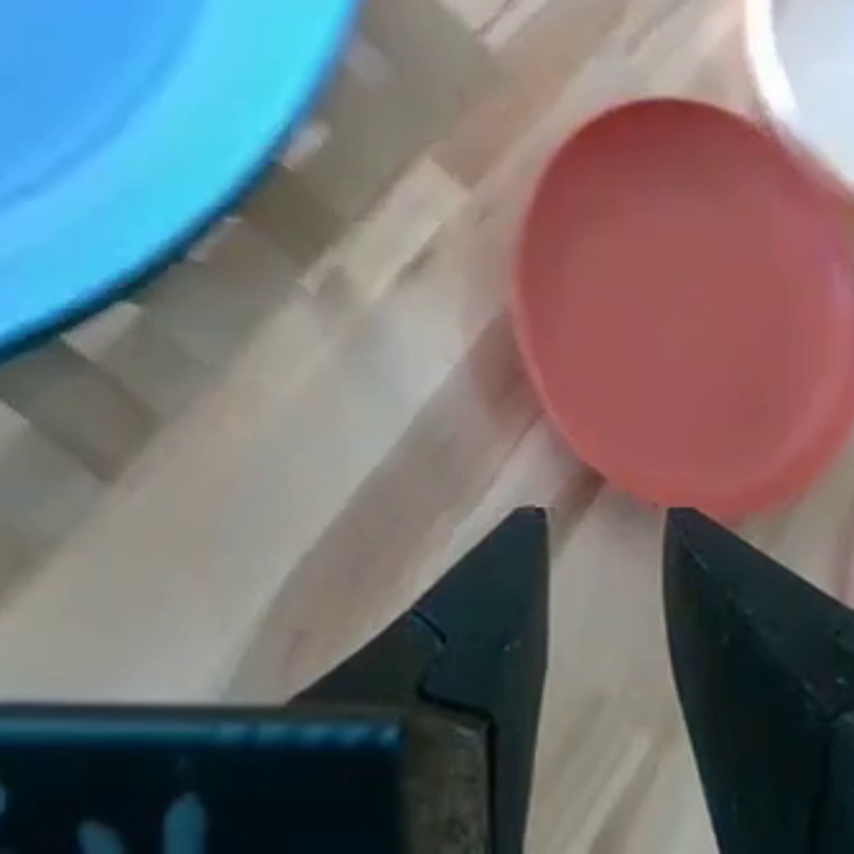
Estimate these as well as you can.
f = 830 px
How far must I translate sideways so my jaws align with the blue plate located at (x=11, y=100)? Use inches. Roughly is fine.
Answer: Left by 4 inches.
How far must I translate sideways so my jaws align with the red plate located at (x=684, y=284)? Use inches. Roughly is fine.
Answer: Right by 2 inches.
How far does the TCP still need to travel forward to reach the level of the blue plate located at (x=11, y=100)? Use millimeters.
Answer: Approx. 50 millimeters.
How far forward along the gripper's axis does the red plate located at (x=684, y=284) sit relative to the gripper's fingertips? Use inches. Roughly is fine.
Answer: Approx. 12 inches.
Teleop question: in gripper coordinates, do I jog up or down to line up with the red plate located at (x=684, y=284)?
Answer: Down.
